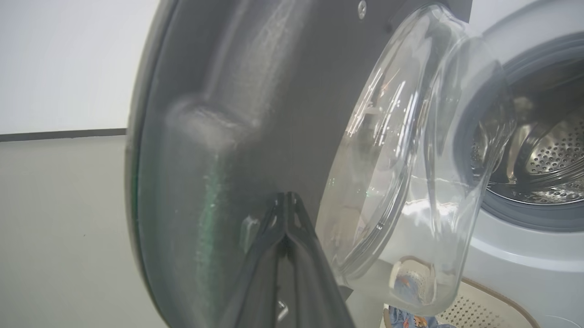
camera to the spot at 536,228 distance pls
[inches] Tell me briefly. Looks like 15.3 inches.
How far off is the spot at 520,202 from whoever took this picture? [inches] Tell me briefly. About 15.6 inches from the camera.
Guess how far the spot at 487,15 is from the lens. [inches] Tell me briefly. Estimated at 12.2 inches.
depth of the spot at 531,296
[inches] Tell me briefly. Approximately 16.3 inches.
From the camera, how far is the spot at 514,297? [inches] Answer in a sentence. The depth is 17.0 inches.
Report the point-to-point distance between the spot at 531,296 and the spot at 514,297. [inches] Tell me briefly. 1.2 inches or so.
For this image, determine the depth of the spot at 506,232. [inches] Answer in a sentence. I'd estimate 16.4 inches.
